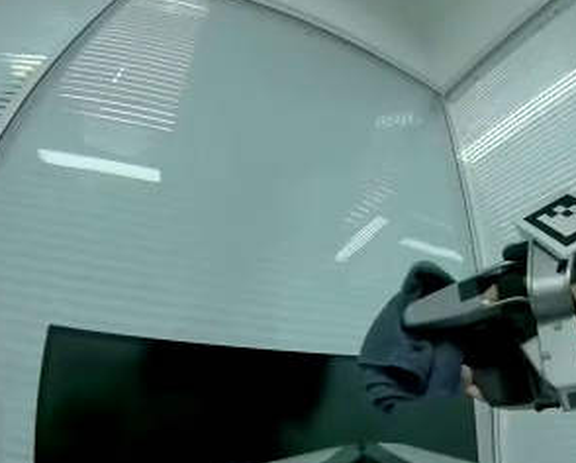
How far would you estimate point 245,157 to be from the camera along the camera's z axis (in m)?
0.715

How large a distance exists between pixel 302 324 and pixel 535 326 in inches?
18.47

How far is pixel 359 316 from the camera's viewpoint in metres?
0.625

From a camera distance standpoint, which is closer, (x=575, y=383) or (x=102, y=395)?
(x=575, y=383)

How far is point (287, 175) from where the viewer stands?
28.90 inches

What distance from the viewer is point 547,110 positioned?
76.9 centimetres

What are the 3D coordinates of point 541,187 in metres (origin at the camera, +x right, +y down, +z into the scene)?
(0.773, -0.181, 0.728)

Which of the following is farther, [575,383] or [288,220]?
[288,220]

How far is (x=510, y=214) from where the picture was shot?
0.811 meters

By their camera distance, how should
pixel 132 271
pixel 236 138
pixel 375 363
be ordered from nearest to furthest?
1. pixel 375 363
2. pixel 132 271
3. pixel 236 138

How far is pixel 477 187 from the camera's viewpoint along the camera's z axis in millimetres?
976

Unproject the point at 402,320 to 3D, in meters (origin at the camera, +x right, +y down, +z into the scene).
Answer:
(0.093, 0.072, 0.220)

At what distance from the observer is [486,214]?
90.1 centimetres

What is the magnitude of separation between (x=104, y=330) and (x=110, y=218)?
20.6 cm

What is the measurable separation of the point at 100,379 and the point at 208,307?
265 millimetres

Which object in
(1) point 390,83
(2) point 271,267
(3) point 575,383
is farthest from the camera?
(1) point 390,83

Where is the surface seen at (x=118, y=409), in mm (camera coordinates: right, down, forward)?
(-188, 174, 264)

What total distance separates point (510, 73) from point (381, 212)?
0.887 m

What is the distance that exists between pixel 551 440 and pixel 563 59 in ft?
4.155

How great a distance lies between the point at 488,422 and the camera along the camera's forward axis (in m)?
0.585

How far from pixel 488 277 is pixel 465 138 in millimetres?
1170

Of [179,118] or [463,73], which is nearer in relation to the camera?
[179,118]

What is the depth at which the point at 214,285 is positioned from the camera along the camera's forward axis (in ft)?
1.816
